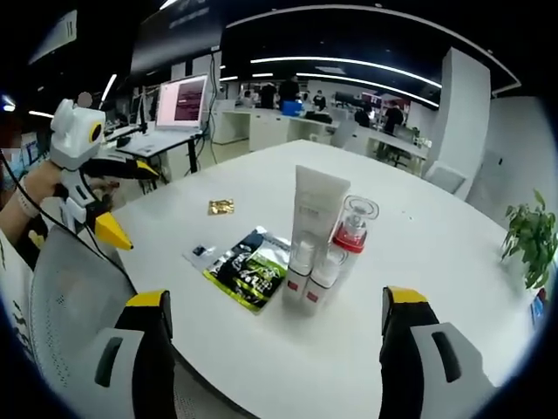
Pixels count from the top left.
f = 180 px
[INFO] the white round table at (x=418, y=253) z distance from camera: 343 millimetres
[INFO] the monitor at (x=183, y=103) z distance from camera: 603 millimetres
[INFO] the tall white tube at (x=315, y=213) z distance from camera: 202 millimetres
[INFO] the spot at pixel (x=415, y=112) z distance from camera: 3265 millimetres
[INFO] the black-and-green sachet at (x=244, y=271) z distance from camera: 296 millimetres
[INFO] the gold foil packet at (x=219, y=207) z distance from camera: 454 millimetres
